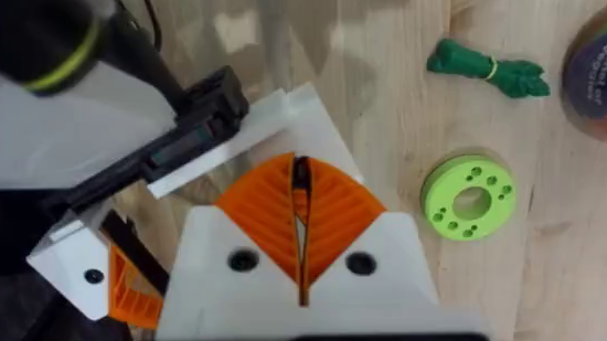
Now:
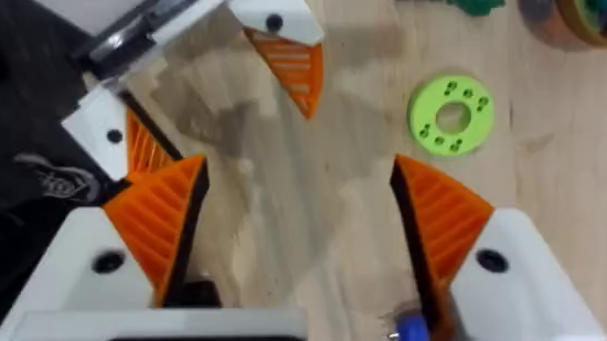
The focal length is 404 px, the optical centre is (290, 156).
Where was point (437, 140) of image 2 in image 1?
[451, 225]
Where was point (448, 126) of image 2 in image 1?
[464, 209]
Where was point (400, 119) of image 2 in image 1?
[413, 197]
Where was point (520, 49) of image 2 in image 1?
[553, 135]
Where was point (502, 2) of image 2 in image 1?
[547, 91]
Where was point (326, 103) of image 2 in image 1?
hidden
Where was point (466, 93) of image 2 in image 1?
[489, 180]
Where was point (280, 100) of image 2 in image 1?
hidden
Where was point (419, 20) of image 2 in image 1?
[450, 95]
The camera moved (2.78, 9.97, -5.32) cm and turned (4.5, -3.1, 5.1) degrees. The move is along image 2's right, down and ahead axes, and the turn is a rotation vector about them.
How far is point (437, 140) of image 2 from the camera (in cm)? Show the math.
In image 1: (451, 225)
Lens distortion: small
Without the rotation = (451, 225) rotated by (-4.5, 3.1, -5.1) degrees = (487, 244)
Disparity in y = 244 − 140 = 104 px
Pixels from centre = 244 − 156 = 88 px
Depth = (focal length × move down − pixels from centre × move ahead) ÷ disparity = (404 × 9.97 − 88 × (-5.32)) ÷ 104 = (4027.88 − (-468.16)) ÷ 104 = 4496.04 ÷ 104 = 43.2 cm
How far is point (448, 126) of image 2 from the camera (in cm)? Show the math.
In image 1: (464, 209)
Lens distortion: small
Without the rotation = (464, 209) rotated by (-4.5, 3.1, -5.1) degrees = (499, 226)
Disparity in y = 226 − 126 = 100 px
Pixels from centre = 226 − 156 = 70 px
Depth = (focal length × move down − pixels from centre × move ahead) ÷ disparity = (404 × 9.97 − 70 × (-5.32)) ÷ 100 = (4027.88 − (-372.4)) ÷ 100 = 4400.28 ÷ 100 = 44.0 cm
